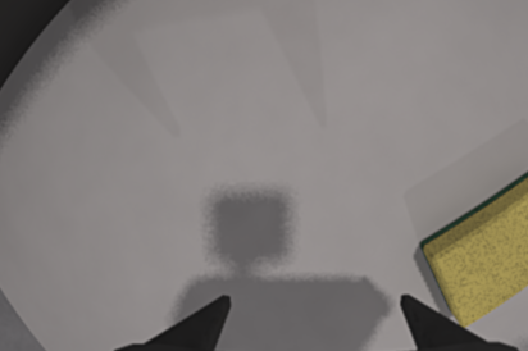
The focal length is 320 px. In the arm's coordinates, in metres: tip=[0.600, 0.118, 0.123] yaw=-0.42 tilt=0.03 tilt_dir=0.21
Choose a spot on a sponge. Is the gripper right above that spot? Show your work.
Sponge: pixel (499, 246)
Going straight down, the gripper lands at: (313, 252)
Gap right in the image ≈ 0.104 m
Gap up in the image ≈ 0.008 m
Image right, in the arm's axes = (cos(yaw), sin(yaw)) = (cos(-0.42), sin(-0.42)) = (0.913, -0.408)
Image up, in the arm's axes = (-sin(yaw), cos(yaw)) = (0.408, 0.913)
Move = gap right · image right + gap up · image up = 0.104 · (0.913, -0.408) + 0.008 · (0.408, 0.913) = (0.098, -0.035) m
Goal = tip + move = (0.600, 0.118) + (0.098, -0.035) = (0.698, 0.083) m
Distance to move = √(0.098² + (-0.035)²) = 0.104 m
Lined up (within 0.02 m)? 0.104 ≥ 0.02, so no
